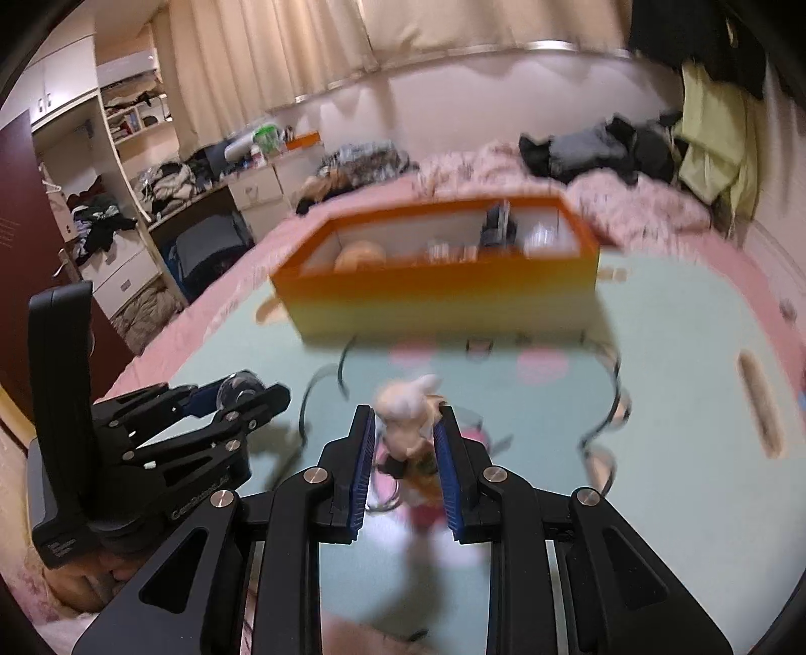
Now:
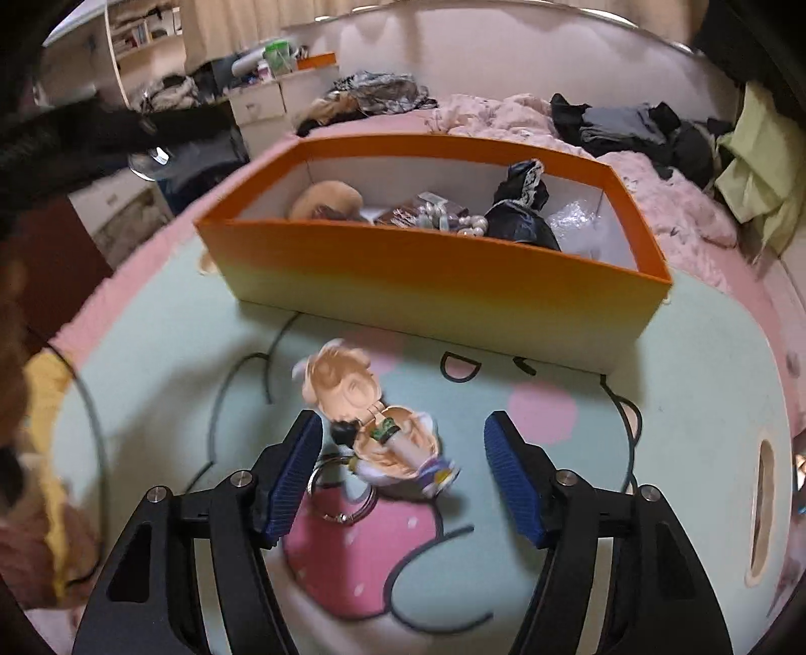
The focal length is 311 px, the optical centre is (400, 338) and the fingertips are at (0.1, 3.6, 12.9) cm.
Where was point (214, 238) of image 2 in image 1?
[286, 290]
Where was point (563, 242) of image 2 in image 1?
[531, 251]
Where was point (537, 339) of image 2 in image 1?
[525, 316]
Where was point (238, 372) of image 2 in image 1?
[314, 387]
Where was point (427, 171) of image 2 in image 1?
[427, 225]
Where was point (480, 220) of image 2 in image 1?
[474, 249]
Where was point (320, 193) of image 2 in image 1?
[355, 250]
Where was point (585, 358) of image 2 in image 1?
[563, 322]
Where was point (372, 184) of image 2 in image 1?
[388, 241]
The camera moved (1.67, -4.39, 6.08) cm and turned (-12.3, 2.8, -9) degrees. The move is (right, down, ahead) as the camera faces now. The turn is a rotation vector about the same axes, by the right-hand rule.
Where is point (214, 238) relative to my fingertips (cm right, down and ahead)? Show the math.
In image 1: (286, 290)
Lens distortion: too large to triangulate
Depth by eye ≈ 14.1 cm
Right of the camera ≈ -10.2 cm
Down from the camera ≈ -5.4 cm
From the fingertips = (right, down, depth) - fingertips = (-10.2, -5.4, 14.1) - (0.1, 3.6, 12.9) = (-10.3, -9.0, 1.2) cm
Between the fingers? no
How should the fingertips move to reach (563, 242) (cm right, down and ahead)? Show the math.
In image 1: (531, 251)
Lens distortion: too large to triangulate
Depth by eye ≈ 17.9 cm
Right of the camera ≈ 10.8 cm
Down from the camera ≈ -6.3 cm
From the fingertips = (right, down, depth) - fingertips = (10.8, -6.3, 17.9) - (0.1, 3.6, 12.9) = (10.7, -9.9, 5.0) cm
Between the fingers? no
